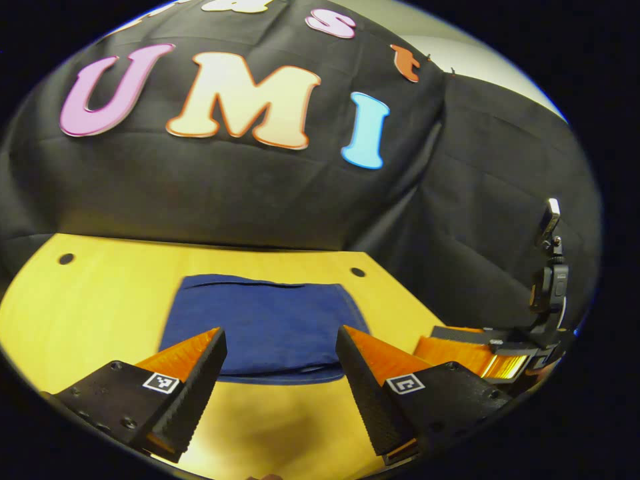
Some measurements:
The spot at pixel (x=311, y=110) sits 0.442 m from the camera.
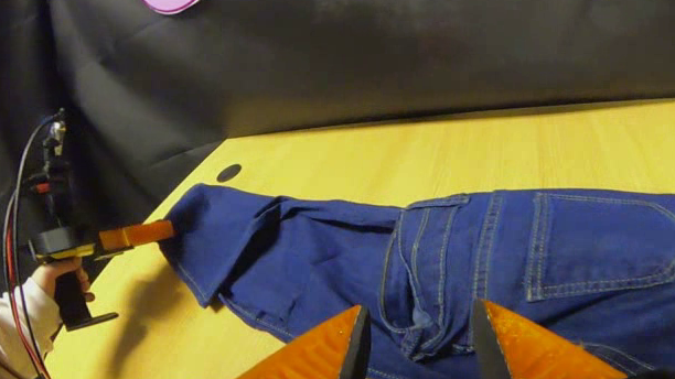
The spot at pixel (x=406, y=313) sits 0.265 m from the camera.
